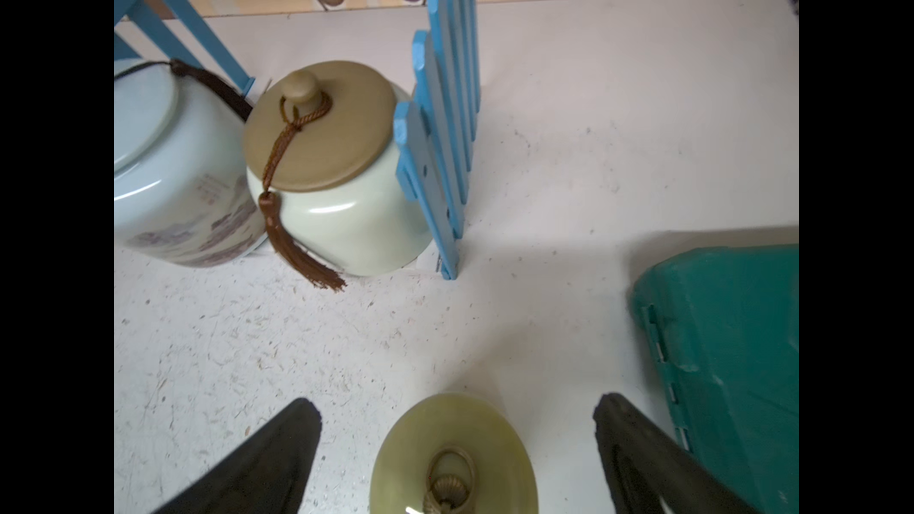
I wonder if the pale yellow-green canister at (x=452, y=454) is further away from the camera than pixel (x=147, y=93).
No

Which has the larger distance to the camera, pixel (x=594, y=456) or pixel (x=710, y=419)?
Pixel (x=594, y=456)

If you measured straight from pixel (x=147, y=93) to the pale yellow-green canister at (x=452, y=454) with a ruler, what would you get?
Roughly 0.268 meters

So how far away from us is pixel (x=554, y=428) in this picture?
Roughly 0.215 meters

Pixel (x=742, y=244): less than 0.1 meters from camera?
No

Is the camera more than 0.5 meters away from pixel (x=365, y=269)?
No

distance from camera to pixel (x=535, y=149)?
Roughly 0.303 meters

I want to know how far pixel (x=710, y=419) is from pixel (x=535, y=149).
Roughly 0.243 meters

